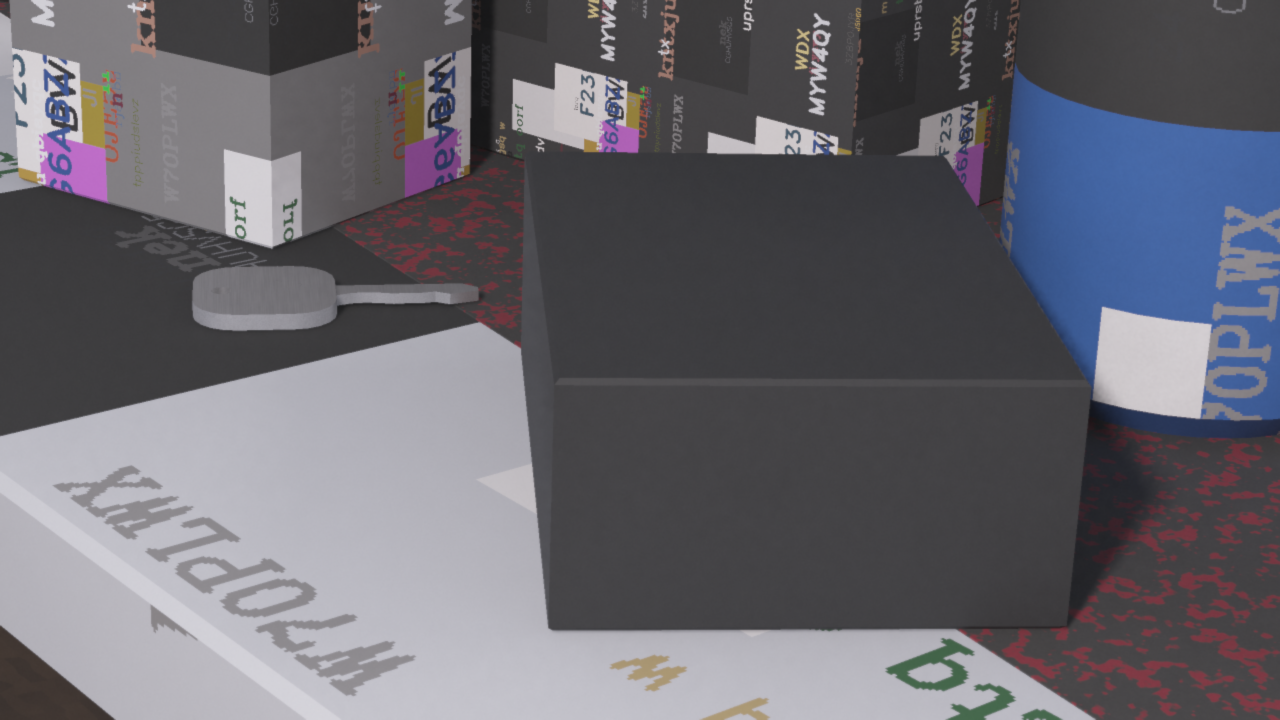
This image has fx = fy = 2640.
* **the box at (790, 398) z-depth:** 380 mm
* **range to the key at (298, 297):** 512 mm
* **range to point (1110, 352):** 464 mm
